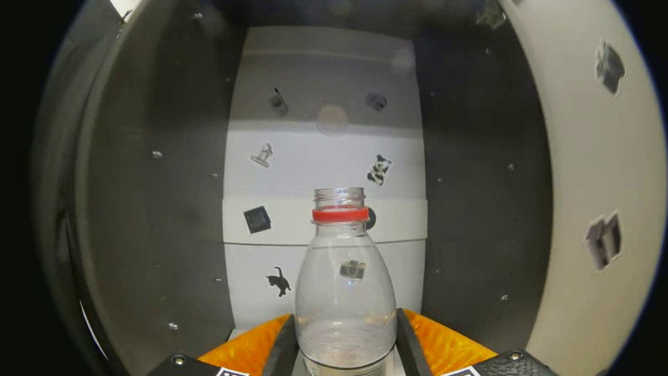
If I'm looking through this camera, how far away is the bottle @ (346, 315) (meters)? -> 0.115 meters.
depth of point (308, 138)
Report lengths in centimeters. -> 43.8 centimeters.
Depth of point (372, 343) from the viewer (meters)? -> 0.112 meters.
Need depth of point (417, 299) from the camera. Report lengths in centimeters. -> 43.7 centimeters.
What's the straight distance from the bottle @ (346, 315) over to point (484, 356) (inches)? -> 2.8 inches.
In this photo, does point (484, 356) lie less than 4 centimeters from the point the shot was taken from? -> No.
